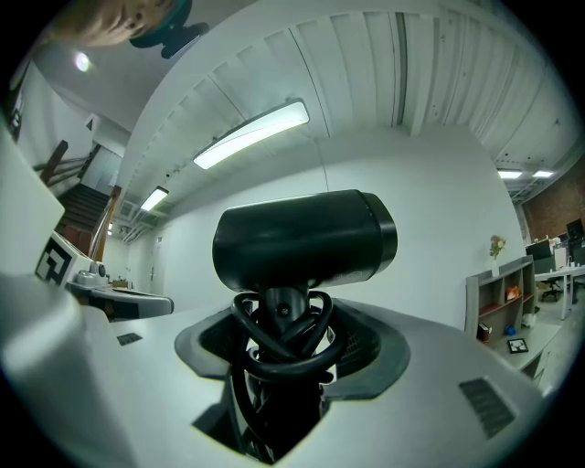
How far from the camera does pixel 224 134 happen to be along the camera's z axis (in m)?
0.954

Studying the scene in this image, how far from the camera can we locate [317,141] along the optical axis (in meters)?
1.381

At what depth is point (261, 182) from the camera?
1.533 metres

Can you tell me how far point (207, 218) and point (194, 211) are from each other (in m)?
0.495

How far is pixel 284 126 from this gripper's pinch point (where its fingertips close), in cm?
116.9

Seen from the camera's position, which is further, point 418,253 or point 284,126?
point 284,126

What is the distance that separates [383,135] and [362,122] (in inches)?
10.07

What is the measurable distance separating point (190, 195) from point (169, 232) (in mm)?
893

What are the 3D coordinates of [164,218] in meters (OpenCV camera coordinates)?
(-3.018, -0.361, 2.571)

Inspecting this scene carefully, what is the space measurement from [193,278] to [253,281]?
207.1 centimetres

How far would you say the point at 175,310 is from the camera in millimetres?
1608

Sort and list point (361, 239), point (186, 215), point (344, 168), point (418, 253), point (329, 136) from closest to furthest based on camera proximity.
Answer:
point (361, 239)
point (418, 253)
point (344, 168)
point (329, 136)
point (186, 215)

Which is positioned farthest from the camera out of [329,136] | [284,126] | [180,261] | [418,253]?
[180,261]

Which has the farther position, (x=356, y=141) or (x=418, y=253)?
(x=356, y=141)

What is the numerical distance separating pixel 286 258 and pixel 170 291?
2.820m

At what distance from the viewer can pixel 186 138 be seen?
1.157 metres

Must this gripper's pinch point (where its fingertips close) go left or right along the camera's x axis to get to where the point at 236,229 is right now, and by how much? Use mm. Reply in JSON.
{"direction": "left", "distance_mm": 30}

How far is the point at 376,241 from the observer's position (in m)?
0.081

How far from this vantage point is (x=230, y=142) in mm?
989

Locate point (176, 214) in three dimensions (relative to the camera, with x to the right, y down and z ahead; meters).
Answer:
(-2.299, -0.380, 2.291)

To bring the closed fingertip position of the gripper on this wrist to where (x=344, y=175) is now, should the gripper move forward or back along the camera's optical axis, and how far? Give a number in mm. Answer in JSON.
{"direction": "forward", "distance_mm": 1042}

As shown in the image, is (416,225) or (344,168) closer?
(416,225)

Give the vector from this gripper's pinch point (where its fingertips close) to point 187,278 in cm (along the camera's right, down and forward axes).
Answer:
(-146.5, 59.4, 153.4)

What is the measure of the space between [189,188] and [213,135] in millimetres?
1298

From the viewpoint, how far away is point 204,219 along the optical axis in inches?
71.23

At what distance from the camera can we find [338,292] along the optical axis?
937mm

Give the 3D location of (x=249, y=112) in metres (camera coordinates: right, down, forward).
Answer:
(-0.398, -1.149, 1.031)
